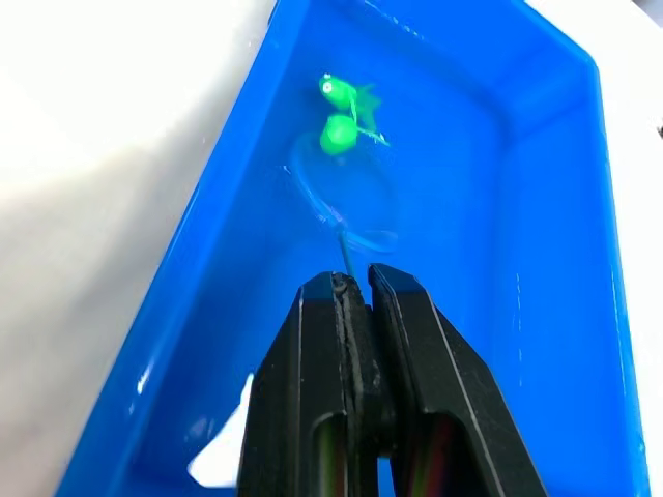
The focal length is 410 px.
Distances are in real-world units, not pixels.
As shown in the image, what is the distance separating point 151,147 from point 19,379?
0.330ft

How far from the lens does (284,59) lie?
6.09 inches

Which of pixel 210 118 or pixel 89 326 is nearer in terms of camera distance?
pixel 89 326

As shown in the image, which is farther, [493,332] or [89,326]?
[493,332]

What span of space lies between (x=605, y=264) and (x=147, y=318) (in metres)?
0.203

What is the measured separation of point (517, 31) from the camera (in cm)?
24.7

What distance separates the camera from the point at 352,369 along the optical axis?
0.205ft

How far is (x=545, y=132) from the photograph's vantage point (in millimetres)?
259

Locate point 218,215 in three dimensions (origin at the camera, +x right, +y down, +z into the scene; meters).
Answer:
(-0.034, -0.009, 0.121)

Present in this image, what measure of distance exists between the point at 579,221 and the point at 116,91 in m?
0.237

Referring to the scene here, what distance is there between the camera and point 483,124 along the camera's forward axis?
27.8cm

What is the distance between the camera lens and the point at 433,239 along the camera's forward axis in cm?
22.5

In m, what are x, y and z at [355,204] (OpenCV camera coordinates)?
(0.012, -0.020, 0.206)

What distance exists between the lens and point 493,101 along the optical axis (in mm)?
285

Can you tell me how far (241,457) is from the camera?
0.054m

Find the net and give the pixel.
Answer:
(346,202)

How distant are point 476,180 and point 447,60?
8.4 cm

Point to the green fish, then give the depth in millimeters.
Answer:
(340,93), 206 millimeters

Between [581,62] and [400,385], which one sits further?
[581,62]
